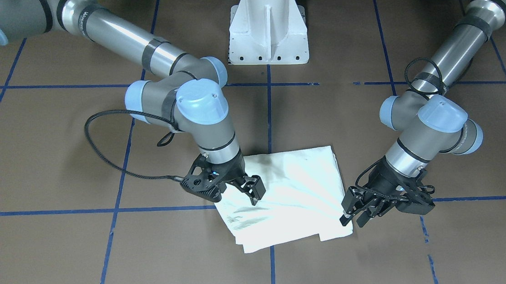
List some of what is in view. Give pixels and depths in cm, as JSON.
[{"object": "white cotton t-shirt", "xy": [304, 189], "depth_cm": 82.3}]
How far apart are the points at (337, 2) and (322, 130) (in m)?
0.56
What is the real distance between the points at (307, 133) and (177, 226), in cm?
44.0
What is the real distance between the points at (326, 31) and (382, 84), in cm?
29.1
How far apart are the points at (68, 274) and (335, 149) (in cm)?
74.4
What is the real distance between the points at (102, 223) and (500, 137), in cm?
115.3
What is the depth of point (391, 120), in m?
0.74
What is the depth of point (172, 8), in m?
1.12
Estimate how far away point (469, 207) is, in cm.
85.2
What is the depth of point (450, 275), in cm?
77.9
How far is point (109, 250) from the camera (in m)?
0.77
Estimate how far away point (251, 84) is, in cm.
99.9
